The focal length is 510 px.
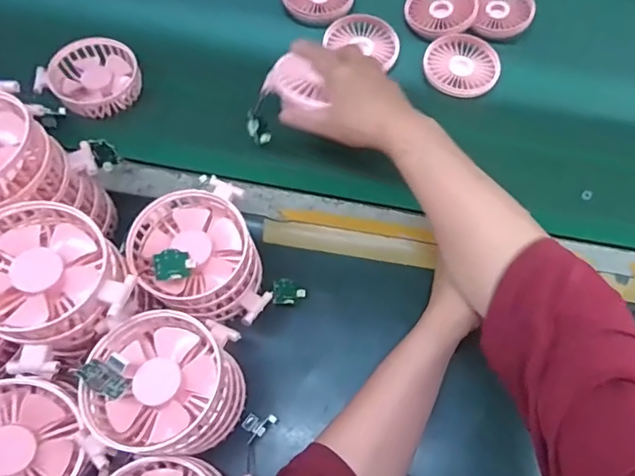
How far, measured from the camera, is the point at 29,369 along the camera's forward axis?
0.355 m

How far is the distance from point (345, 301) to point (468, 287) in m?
0.120

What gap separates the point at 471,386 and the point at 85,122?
1.676ft

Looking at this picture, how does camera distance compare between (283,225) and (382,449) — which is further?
(283,225)

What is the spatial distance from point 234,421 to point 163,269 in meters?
0.140

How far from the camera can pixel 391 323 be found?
1.512 feet

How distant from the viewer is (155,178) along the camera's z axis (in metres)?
0.557

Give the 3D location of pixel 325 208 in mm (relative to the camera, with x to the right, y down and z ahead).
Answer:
(10, -29, 533)

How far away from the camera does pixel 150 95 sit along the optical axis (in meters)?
0.760

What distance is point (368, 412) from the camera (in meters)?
0.393

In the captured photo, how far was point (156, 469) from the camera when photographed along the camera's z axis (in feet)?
1.266

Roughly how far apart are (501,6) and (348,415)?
0.541 metres

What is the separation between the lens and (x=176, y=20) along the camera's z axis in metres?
0.768

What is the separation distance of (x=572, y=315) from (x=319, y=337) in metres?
0.231

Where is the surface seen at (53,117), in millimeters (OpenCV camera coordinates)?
(-277, -126, 580)

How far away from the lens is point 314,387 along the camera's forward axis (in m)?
0.455

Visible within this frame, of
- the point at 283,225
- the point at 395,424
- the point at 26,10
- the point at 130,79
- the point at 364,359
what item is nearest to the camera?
the point at 395,424

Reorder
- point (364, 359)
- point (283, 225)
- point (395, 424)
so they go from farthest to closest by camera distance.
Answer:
point (283, 225) > point (364, 359) > point (395, 424)

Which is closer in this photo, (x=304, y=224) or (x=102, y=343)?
(x=102, y=343)

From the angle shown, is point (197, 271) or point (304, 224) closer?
point (197, 271)

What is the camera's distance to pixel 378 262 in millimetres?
491

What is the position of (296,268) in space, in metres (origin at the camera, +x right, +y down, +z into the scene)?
(-0.019, 0.030, 0.500)

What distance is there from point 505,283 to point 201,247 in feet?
0.787
